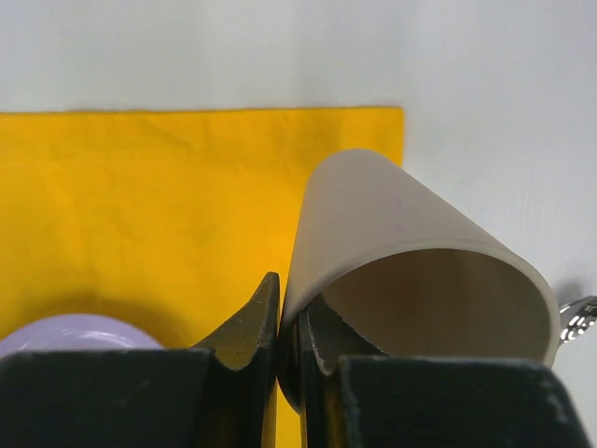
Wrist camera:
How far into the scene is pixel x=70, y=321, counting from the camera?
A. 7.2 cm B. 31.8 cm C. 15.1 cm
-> B.
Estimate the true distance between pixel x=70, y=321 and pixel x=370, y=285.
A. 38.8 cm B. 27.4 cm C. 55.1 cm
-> B.
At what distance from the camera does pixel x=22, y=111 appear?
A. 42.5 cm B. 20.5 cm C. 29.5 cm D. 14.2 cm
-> C.
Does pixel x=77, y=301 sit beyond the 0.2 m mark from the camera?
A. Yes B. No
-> A.
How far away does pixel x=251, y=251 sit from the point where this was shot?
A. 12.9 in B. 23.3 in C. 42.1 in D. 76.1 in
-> A.
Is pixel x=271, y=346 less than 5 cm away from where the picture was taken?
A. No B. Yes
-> A.
